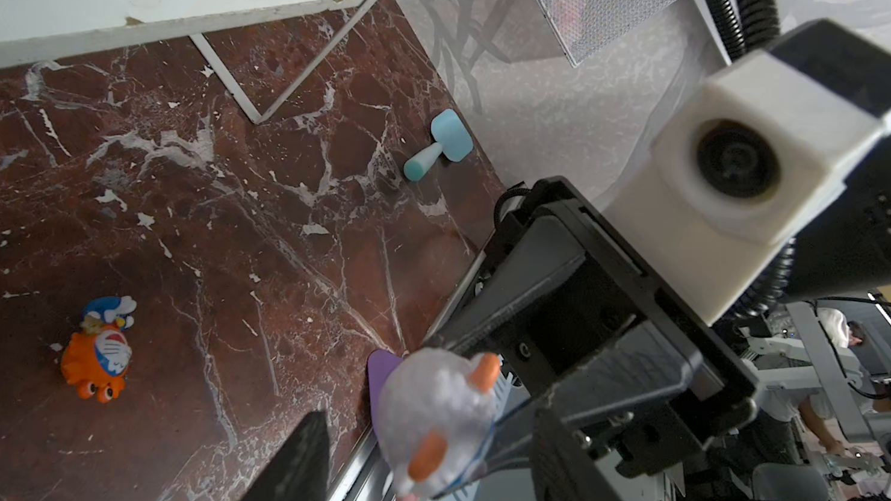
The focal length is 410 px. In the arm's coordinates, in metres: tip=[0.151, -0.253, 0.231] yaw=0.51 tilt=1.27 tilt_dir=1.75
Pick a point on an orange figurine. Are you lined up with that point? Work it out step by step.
Orange figurine: pixel (97, 355)
Where the gripper would land if lowered vertically: (384, 445)
Gap right in the picture ~ -0.042 m
Gap up in the picture ~ 0.053 m
Picture right, in the arm's axes = (cos(yaw), sin(yaw)) = (cos(0.51), sin(0.51)) = (0.873, 0.488)
Picture up, in the arm's axes = (-sin(yaw), cos(yaw)) = (-0.488, 0.873)
Move = gap right * picture right + gap up * picture up = -0.042 * (0.873, 0.488) + 0.053 * (-0.488, 0.873) = (-0.063, 0.026) m
Target = tip + move = (0.151, -0.253) + (-0.063, 0.026) = (0.088, -0.227) m
Length of the move = sqrt((-0.063)**2 + 0.026**2) = 0.068 m
Lined up (within 0.02 m)? 0.068 >= 0.02, so no
